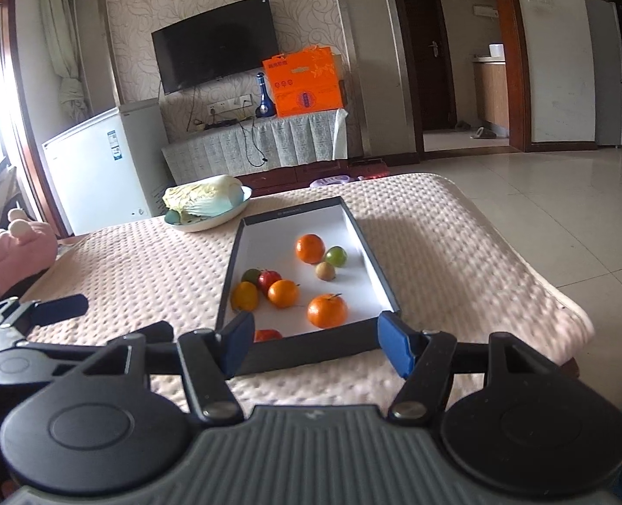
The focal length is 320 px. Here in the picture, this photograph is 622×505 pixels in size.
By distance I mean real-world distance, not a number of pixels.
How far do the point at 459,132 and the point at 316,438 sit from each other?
11.682 feet

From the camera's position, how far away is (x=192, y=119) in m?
2.24

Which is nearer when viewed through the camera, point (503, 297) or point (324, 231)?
point (503, 297)

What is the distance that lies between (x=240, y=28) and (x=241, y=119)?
700 millimetres

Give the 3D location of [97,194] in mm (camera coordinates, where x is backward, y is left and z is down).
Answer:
(-1883, 1506, -393)

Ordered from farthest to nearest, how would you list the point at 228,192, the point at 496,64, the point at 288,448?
the point at 496,64, the point at 228,192, the point at 288,448

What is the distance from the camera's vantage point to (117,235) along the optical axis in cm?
72.6

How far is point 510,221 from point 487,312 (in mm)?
1365

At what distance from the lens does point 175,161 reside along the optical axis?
1.99m

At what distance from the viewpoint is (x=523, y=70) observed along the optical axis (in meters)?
1.79

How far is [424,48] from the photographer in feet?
9.23

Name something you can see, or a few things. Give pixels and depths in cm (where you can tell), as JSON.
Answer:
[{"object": "white freezer", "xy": [103, 167], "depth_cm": 178.0}, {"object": "box", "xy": [353, 229], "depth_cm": 43.9}, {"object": "pink plush toy", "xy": [12, 254]}, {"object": "oranges", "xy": [327, 310], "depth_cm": 31.3}]

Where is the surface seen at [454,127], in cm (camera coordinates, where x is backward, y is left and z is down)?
(-316.6, -160.9, -139.5)

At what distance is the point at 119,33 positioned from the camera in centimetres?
183.7

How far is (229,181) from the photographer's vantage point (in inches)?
25.09

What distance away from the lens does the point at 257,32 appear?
1.82 meters

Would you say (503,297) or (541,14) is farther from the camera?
(541,14)

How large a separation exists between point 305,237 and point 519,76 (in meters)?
2.56
